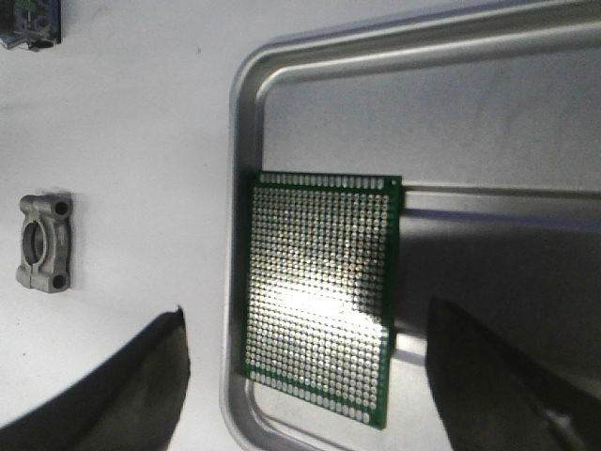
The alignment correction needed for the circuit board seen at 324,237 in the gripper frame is 0.6cm to the right and 0.9cm up.
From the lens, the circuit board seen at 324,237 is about 15.7cm away.
